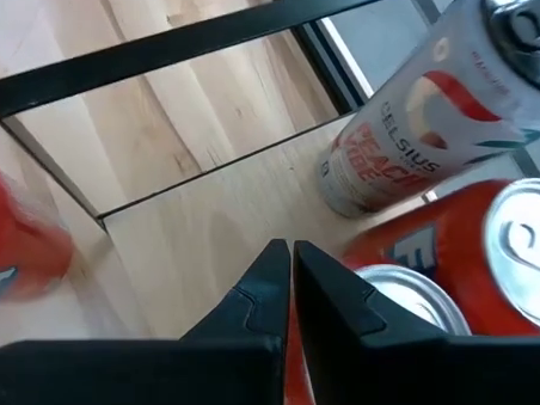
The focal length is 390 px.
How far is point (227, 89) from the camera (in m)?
0.32
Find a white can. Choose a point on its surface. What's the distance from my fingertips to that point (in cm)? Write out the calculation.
Where the fingertips would meet: at (299, 260), depth ~ 10.9 cm
White can: at (525, 55), depth ~ 11.3 cm
Forward = object depth - fingertip depth = 11.3 - 10.9 = 0.4 cm
Right of the fingertips ~ 6.7 cm
Down from the fingertips ~ -5.9 cm
Distance = sqrt(forward**2 + right**2 + down**2) = sqrt(0.4**2 + 6.7**2 + (-5.9)**2) = 8.9 cm
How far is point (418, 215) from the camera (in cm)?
17.3
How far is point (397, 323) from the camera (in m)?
0.06
